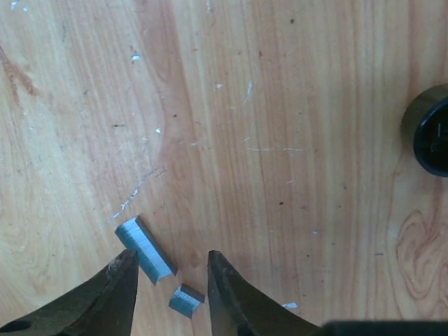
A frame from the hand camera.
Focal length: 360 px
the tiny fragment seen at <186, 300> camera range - 0.18 m
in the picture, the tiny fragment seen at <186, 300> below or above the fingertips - below
